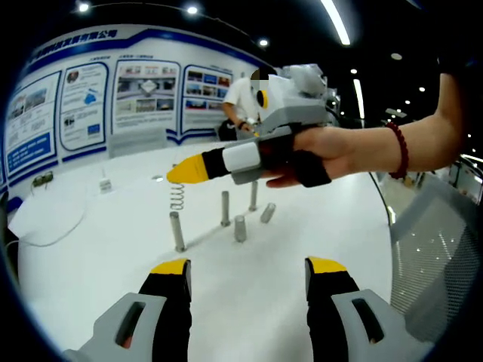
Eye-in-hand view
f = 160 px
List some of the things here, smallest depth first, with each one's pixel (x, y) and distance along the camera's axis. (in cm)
1. gray metal cylinder: [179, 246], 18.6 cm
2. gray metal cylinder: [240, 228], 23.5 cm
3. gray metal cylinder: [225, 222], 25.4 cm
4. gray metal cylinder: [268, 213], 28.4 cm
5. gray metal cylinder: [253, 194], 29.6 cm
6. gray mesh chair: [128, 142], 81.6 cm

